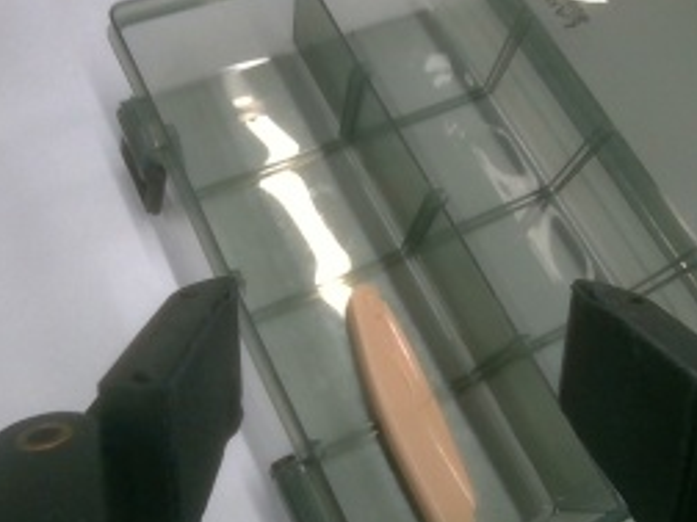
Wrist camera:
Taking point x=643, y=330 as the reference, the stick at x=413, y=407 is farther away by 10 centimetres.
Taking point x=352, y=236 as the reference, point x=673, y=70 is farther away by 4 centimetres.
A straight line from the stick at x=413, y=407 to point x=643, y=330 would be 11 centimetres long.
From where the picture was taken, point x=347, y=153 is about 22 centimetres away.
